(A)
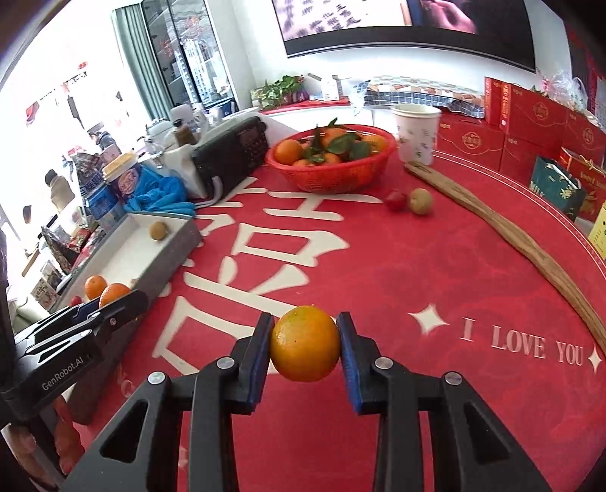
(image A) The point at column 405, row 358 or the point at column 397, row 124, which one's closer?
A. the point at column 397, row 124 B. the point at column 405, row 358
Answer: B
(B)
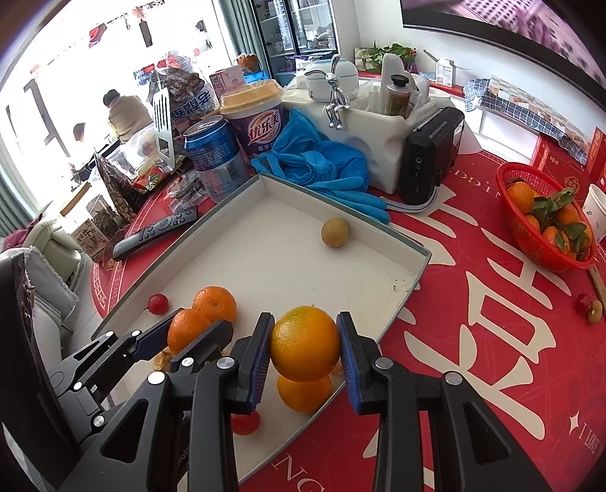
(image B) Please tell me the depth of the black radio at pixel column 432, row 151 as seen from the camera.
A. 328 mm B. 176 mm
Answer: B
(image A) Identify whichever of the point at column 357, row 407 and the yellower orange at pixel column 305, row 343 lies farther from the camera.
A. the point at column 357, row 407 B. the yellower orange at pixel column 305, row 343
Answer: B
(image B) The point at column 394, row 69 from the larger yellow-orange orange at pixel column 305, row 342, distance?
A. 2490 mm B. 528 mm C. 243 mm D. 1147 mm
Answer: C
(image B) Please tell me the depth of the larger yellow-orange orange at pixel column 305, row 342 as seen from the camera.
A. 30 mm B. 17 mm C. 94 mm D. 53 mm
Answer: C
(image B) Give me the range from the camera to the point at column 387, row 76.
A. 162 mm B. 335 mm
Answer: A
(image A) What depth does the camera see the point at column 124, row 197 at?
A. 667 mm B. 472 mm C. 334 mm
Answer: C
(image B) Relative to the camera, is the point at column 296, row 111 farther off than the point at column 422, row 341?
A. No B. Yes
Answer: B
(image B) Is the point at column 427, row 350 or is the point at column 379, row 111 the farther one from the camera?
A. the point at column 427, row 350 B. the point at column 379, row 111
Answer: B
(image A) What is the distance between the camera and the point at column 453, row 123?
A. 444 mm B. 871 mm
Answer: B
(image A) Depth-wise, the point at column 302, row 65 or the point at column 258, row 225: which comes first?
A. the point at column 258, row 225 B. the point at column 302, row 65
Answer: A
